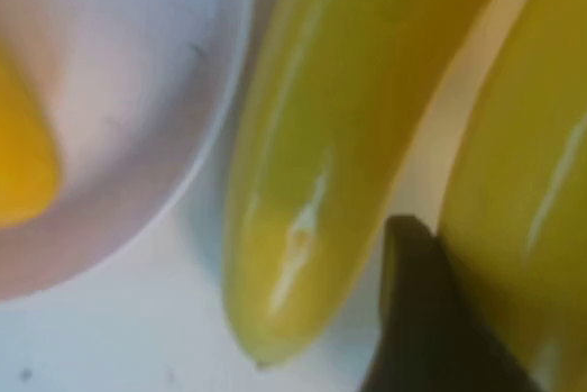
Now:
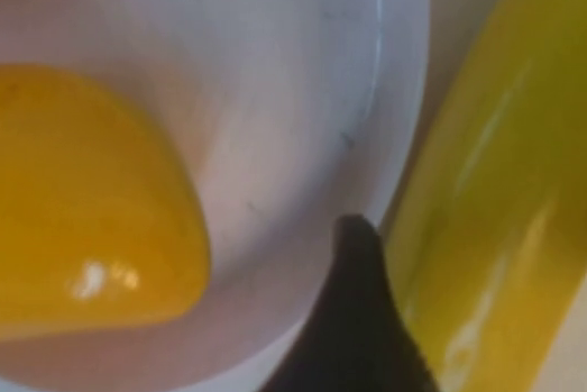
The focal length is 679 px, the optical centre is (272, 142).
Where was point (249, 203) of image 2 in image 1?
[108, 117]
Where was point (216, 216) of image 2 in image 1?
[76, 131]
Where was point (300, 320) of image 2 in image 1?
[161, 224]
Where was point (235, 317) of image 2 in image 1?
[100, 226]
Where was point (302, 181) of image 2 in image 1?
[157, 92]
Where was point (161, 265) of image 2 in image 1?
[9, 169]
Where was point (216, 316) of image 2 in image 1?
[81, 226]
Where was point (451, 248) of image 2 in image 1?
[279, 134]
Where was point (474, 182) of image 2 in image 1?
[295, 72]
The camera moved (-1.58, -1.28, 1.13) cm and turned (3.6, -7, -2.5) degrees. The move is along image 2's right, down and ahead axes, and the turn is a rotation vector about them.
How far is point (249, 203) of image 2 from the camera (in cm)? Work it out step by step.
In image 1: (108, 117)
Lens distortion: small
With the camera's turn undone = (108, 117) rotated by (-3.6, 7, 2.5) degrees = (194, 155)
Parallax in x = 194 - 249 = -55 px
Pixels from centre = 194 - 272 = -78 px
Depth = (focal length * move right - pixels from centre * move ahead) / parallax = (679 * (-1.58) - (-78) * 1.13) / (-55) = (-1072.82 - (-88.14)) / (-55) = -984.68 / (-55) = 17.9 cm
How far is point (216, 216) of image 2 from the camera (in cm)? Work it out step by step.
In image 1: (76, 131)
Lens distortion: small
With the camera's turn undone = (76, 131) rotated by (-3.6, 7, 2.5) degrees = (163, 167)
Parallax in x = 163 - 216 = -53 px
Pixels from centre = 163 - 272 = -109 px
Depth = (focal length * move right - pixels from centre * move ahead) / parallax = (679 * (-1.58) - (-109) * 1.13) / (-53) = (-1072.82 - (-123.17)) / (-53) = -949.65 / (-53) = 17.9 cm
